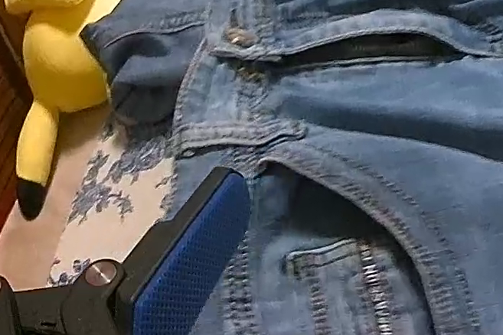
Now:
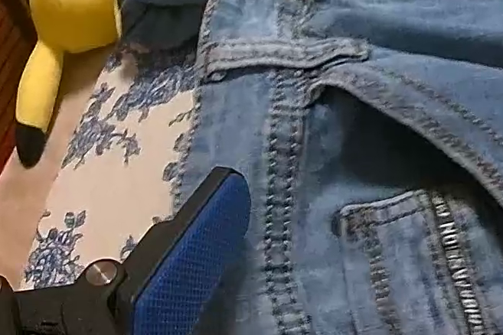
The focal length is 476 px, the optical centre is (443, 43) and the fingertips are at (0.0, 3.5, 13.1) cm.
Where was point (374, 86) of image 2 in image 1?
[307, 160]
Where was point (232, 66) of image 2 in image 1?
[199, 145]
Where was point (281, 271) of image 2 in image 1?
[242, 302]
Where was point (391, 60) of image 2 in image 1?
[323, 136]
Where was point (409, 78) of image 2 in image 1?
[335, 152]
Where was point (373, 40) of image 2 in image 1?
[310, 120]
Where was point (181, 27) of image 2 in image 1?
[161, 103]
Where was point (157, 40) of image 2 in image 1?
[142, 115]
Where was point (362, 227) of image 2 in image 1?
[305, 268]
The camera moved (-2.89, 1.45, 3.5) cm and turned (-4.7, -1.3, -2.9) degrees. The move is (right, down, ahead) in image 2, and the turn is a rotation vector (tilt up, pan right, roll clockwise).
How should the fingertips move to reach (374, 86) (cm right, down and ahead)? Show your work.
Same point in image 1: (307, 160)
Lens distortion: too large to triangulate
Depth ≈ 14.2 cm
Right of the camera = (x - centre x) × depth / focal length = (374 - 443) × 14.2 / 476 = -2.1 cm
Down from the camera = (y - centre y) × depth / focal length = (86 - 43) × 14.2 / 476 = 1.3 cm
Offset = (right, down, depth) - fingertips = (-2.1, 1.3, 14.2) - (0.0, 3.5, 13.1) = (-2.1, -2.2, 1.1) cm
Between the fingers? no
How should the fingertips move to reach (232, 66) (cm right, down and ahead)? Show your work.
Same point in image 1: (199, 145)
Lens distortion: too large to triangulate
Depth ≈ 14.1 cm
Right of the camera ≈ -6.7 cm
Down from the camera ≈ 0.8 cm
Offset = (right, down, depth) - fingertips = (-6.7, 0.8, 14.1) - (0.0, 3.5, 13.1) = (-6.7, -2.7, 1.0) cm
Between the fingers? no
